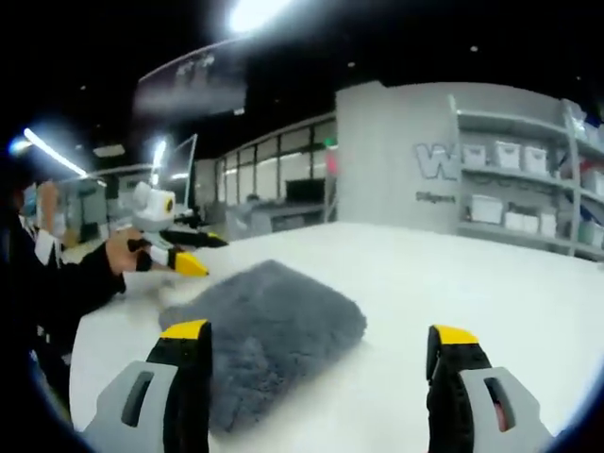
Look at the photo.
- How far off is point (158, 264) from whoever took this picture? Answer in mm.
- About 279 millimeters from the camera.
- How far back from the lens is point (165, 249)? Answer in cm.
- Roughly 22.1 centimeters from the viewpoint.
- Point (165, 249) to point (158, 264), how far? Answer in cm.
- It comes to 10.3 centimeters.
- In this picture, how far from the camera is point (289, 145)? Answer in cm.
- Maybe 408.7 centimeters.
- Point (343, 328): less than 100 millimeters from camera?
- No
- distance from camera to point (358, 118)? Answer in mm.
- I'd estimate 2468 millimeters.
